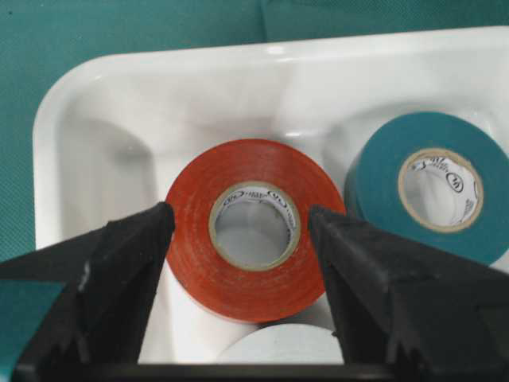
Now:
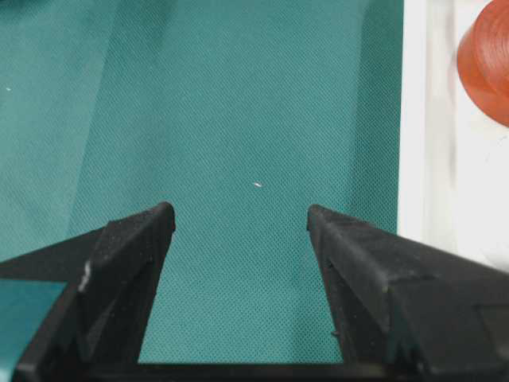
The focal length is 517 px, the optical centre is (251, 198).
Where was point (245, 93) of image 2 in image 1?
out of view
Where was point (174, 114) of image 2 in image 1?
out of view
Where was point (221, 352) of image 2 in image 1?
out of view
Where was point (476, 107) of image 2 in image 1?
[198, 304]
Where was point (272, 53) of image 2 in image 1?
out of view
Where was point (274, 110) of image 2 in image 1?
out of view
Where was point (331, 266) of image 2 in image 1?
on the gripper
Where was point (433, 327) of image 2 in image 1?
on the gripper
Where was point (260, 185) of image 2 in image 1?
out of view
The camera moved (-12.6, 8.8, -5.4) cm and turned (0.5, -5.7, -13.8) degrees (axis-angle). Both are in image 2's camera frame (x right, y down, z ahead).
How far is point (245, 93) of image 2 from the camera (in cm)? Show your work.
Same point in image 1: out of view, so can't triangulate
Depth ≈ 26.4 cm
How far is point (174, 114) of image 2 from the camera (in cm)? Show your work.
Same point in image 1: out of view, so can't triangulate
Depth ≈ 25.9 cm
